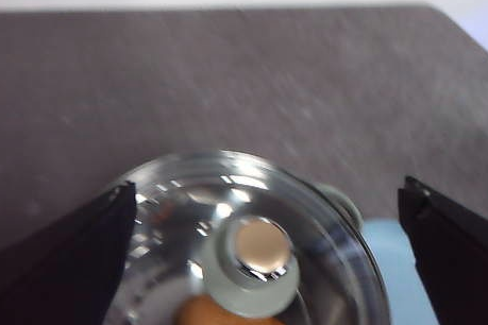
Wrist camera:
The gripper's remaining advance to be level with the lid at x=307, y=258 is two hundred twenty-nine millimetres.
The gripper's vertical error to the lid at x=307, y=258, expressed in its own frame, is two hundred seven millimetres down.
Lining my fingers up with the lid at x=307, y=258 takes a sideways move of thirty-three millimetres right.
